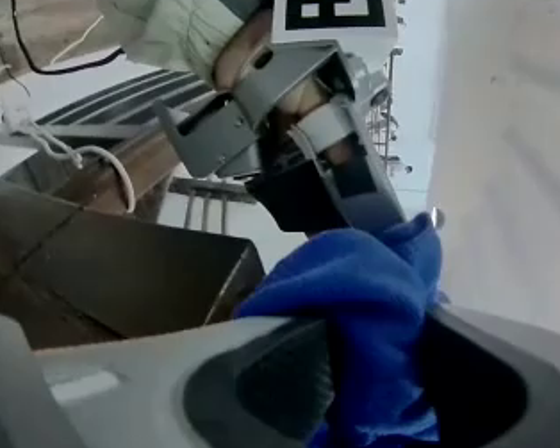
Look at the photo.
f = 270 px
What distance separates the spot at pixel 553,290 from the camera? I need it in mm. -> 1776 mm
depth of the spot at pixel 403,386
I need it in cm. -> 9 cm
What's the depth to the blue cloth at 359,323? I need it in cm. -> 9 cm
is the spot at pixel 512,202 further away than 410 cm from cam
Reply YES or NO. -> NO
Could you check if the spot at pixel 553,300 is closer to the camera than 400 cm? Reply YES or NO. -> YES
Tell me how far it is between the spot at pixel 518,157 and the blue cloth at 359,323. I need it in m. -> 3.64 m
